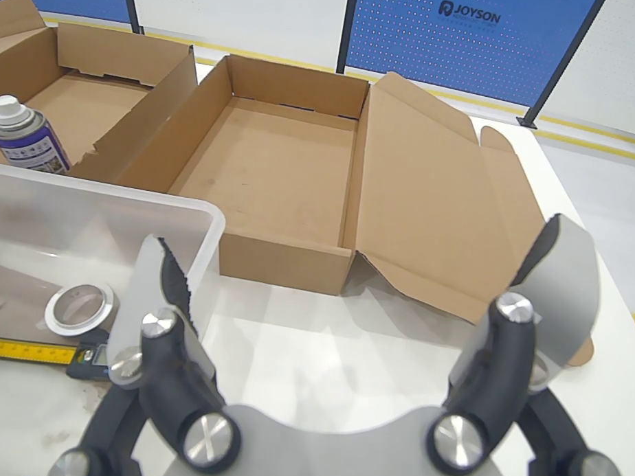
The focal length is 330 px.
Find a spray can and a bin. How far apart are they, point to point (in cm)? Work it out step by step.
Spray can: at (24, 136), depth ~ 25.7 cm
Bin: at (205, 222), depth ~ 23.9 cm
Gap in the image plane ~ 17.9 cm
Depth gap = 25.7 - 23.9 = 1.8 cm
Total distance = sqrt(gap in the image plane**2 + depth gap**2) = sqrt(17.9**2 + 1.8**2) = 18.0 cm
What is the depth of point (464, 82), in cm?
237.3
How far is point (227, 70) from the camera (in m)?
0.477
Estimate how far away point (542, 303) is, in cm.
8.1
